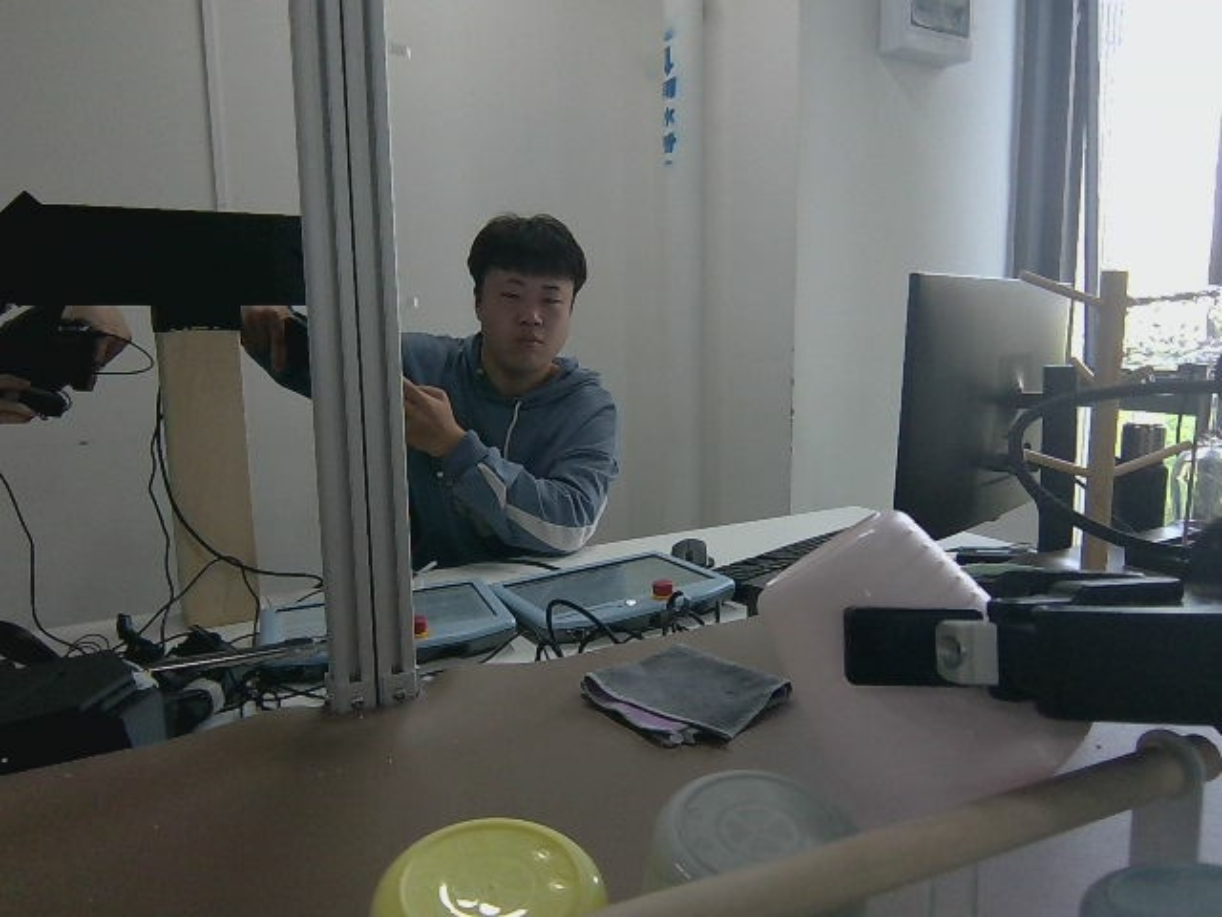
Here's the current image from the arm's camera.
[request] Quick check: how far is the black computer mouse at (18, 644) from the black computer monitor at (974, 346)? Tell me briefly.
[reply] approx 44.2 inches
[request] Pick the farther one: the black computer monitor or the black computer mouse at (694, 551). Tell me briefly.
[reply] The black computer mouse, I'd say.
